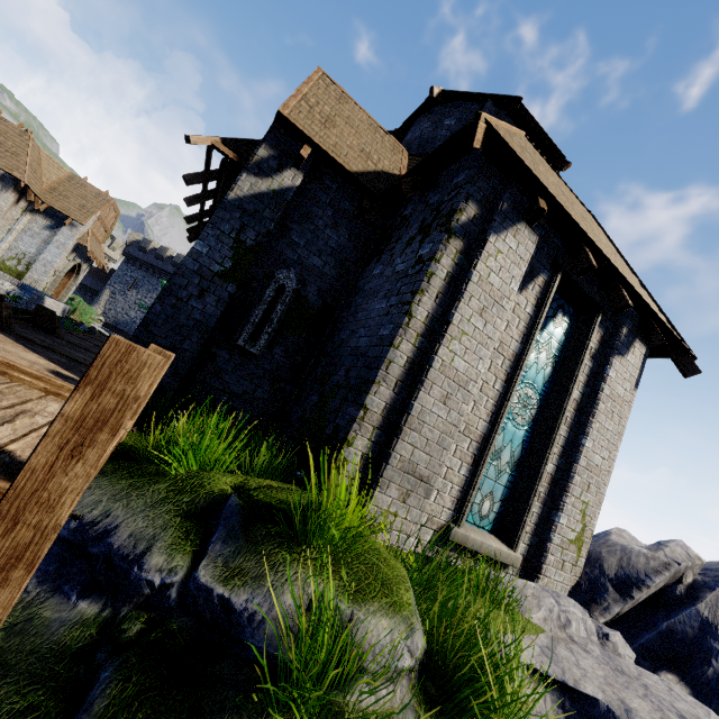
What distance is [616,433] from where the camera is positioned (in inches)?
282

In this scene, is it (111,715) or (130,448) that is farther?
(130,448)

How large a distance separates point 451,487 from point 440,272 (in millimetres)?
3321

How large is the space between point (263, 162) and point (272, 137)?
550mm

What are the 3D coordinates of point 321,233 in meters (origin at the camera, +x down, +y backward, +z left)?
(-2.73, -7.77, 0.81)

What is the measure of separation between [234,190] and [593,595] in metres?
10.2

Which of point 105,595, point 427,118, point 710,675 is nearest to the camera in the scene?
point 105,595

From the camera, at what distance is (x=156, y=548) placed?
293cm

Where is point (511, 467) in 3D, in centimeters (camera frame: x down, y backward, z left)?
(194, -645, -273)

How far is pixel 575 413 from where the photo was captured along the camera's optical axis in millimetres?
6938

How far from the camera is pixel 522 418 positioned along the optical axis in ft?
21.5

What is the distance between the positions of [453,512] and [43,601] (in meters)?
4.89

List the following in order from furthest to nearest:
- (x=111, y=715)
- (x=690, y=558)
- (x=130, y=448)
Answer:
(x=690, y=558), (x=130, y=448), (x=111, y=715)

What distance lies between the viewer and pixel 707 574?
7.53 meters

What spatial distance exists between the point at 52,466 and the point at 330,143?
7.64 metres

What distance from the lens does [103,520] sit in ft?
10.4

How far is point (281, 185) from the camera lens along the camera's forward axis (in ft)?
23.5

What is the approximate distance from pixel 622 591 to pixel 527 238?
6808 mm

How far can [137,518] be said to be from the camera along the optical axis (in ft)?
10.4

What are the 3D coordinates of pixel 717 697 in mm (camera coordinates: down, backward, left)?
(5561, -5922, -5894)

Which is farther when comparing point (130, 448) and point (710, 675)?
point (710, 675)

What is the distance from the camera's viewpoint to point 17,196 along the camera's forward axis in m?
22.3

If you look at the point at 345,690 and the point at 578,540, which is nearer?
the point at 345,690
